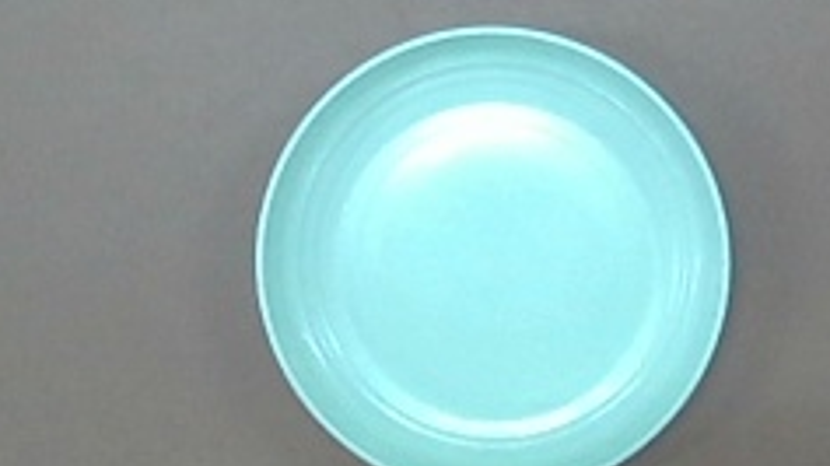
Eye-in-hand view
Q: The green plate: how wide?
A. 11.0 inches
B. 7.7 inches
A: B
Q: How far back from the lens is the green plate?
A. 10.5 inches
B. 22.9 inches
A: B
